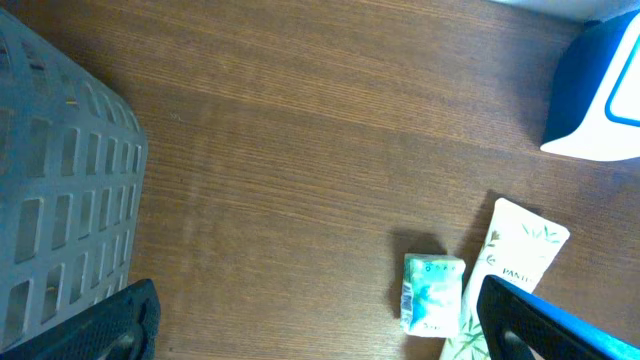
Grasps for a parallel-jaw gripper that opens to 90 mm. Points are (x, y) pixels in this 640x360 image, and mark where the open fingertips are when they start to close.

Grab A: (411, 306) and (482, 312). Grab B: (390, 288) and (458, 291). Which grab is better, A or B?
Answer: B

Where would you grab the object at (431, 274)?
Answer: [[386, 272], [465, 277]]

